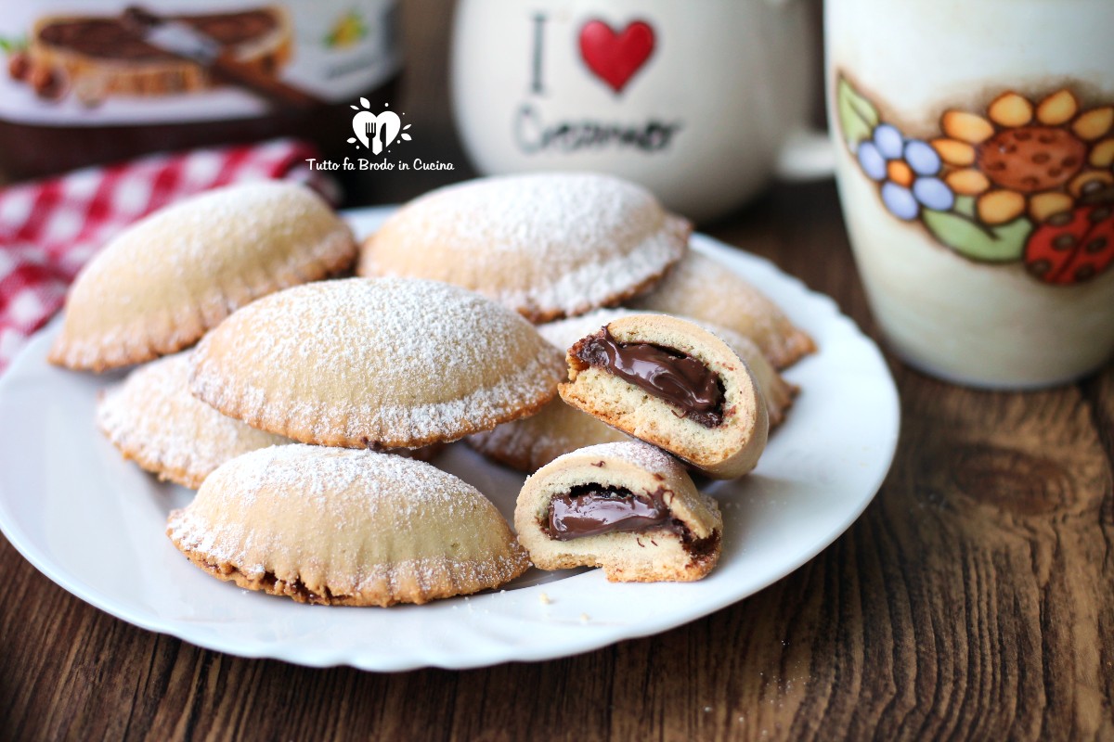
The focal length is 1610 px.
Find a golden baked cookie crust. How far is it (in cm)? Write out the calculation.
Position in the image: (374, 365)
Edge pixels: (194, 365), (562, 365)
Size in the image = 562 - 194 = 368 px
Physical size: about 9.3 cm
Depth = focal length * physical size / size in the image = 1610 * 9.3 / 368 = 40.7 cm
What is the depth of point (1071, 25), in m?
0.409
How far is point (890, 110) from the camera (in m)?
0.442
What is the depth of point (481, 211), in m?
0.466
